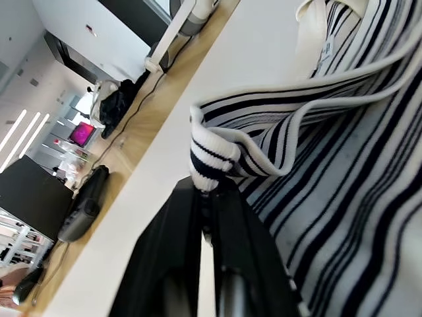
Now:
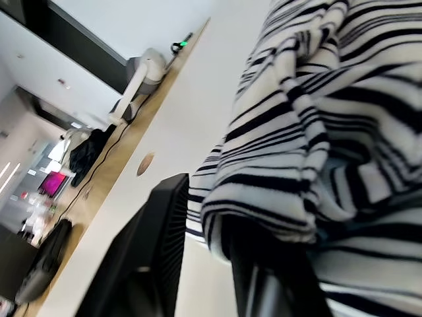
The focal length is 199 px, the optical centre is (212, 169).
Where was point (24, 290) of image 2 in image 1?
[67, 229]
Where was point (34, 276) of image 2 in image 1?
[77, 217]
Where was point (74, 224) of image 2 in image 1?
[111, 172]
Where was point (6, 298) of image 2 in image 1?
[44, 235]
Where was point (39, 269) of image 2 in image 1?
[82, 211]
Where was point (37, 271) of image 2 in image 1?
[80, 213]
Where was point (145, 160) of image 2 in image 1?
hidden
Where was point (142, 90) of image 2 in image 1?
[184, 30]
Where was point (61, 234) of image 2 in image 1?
[100, 180]
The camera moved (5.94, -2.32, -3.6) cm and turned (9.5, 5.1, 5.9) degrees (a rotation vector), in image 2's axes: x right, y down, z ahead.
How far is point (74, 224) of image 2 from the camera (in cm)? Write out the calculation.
Match in image 1: (111, 172)
Lens distortion: small
Without the rotation = (111, 172) rotated by (-9.5, -5.1, -5.9) degrees = (88, 219)
Parallax in x = 88 - 74 = 14 px
Pixels from centre = 88 - 212 = -124 px
Depth = (focal length * move right - pixels from centre * move ahead) / parallax = (199 * 5.94 - (-124) * (-3.6)) / 14 = (1182.06 - 446.4) / 14 = 735.66 / 14 = 52.5 cm
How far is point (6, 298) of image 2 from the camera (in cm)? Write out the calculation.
Match in image 1: (44, 235)
Lens distortion: too large to triangulate
Estimated depth ~ 52.9 cm
